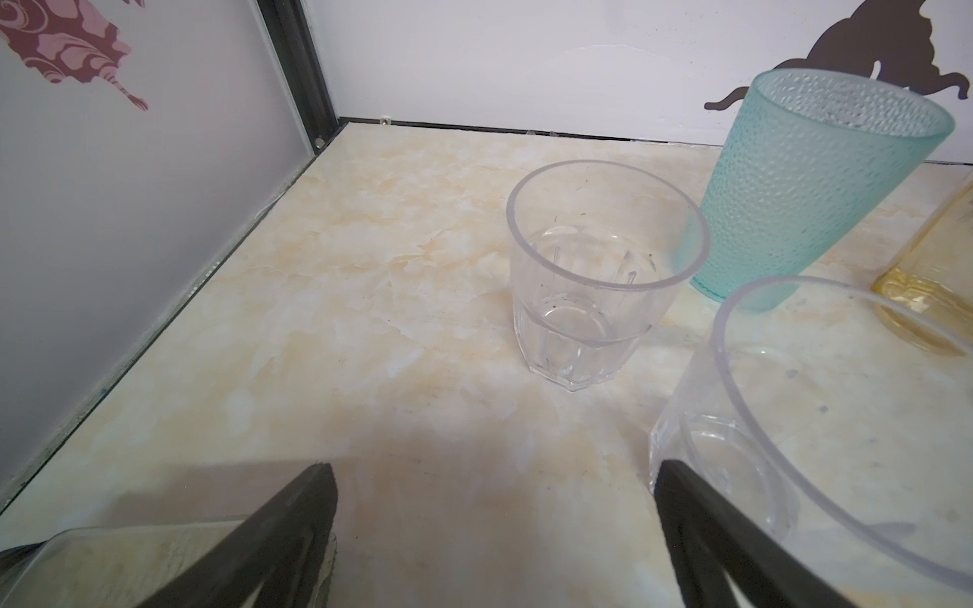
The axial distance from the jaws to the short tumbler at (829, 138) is 0.094 metres.
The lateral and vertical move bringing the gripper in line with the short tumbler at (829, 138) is 0.146 metres to the right and 0.077 metres up.
